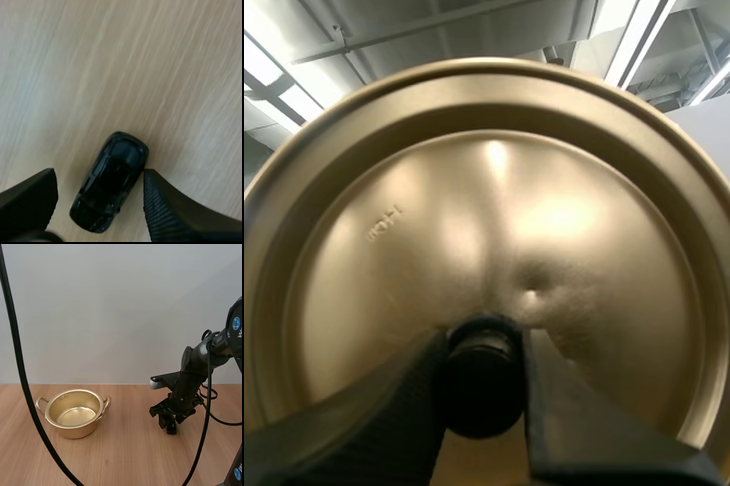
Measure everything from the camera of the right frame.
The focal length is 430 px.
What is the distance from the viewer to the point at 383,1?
1.336 m

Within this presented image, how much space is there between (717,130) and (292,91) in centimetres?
131.3

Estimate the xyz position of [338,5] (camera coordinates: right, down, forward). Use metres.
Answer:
(-0.449, -0.722, 1.328)

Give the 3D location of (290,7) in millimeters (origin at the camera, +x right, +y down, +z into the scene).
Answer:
(-582, -703, 1315)

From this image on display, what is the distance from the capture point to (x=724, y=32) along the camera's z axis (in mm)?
1923

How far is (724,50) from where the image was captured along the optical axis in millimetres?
1929

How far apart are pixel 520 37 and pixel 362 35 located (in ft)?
1.801

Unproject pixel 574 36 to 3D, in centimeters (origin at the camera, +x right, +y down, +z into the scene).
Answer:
(33.4, -78.8, 157.9)

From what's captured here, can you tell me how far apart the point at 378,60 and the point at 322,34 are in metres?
0.199

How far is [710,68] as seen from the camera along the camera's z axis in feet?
6.495

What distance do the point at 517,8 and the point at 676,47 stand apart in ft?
3.200

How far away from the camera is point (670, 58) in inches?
78.68

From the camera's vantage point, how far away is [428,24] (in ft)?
4.713

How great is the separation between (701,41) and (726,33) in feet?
0.430

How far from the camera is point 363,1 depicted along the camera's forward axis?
4.355ft

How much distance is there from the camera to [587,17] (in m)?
1.502

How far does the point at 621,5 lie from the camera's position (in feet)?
4.806

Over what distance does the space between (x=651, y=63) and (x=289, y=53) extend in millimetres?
1592
